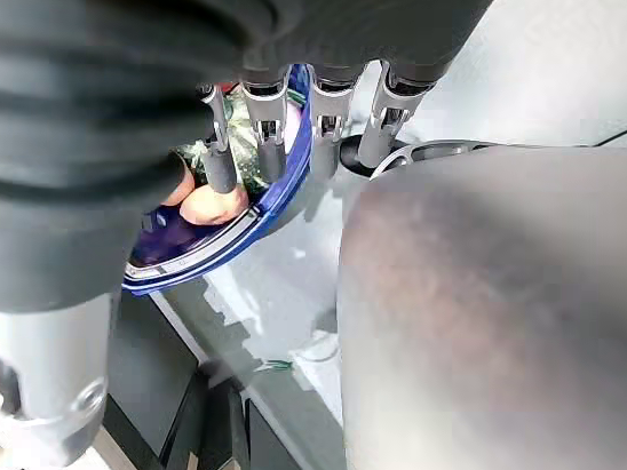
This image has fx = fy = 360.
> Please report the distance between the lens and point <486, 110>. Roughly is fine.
27in
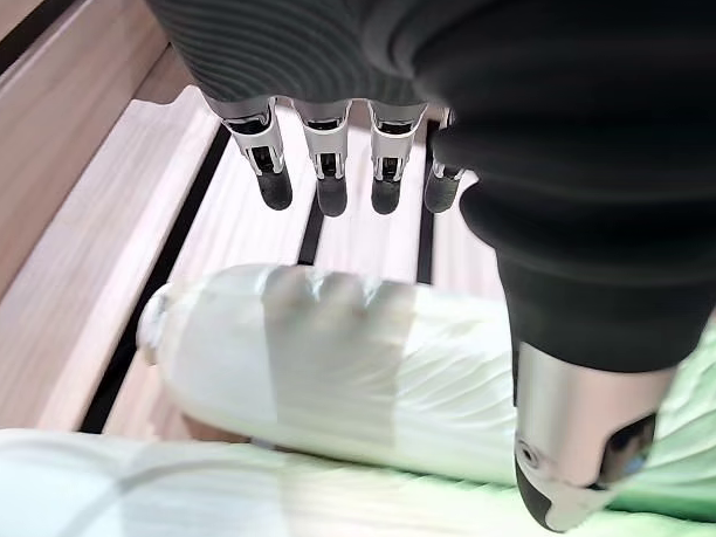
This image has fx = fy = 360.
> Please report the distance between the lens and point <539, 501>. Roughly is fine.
3in
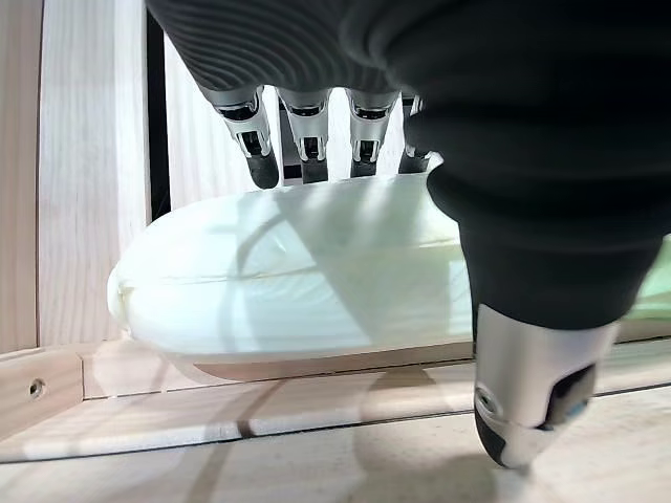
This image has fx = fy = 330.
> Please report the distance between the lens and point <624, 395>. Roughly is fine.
4in
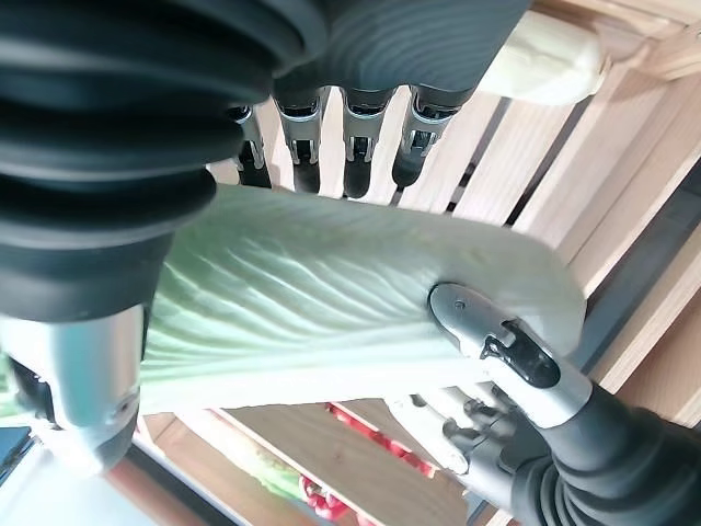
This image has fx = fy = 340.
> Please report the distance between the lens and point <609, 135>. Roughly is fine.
16in
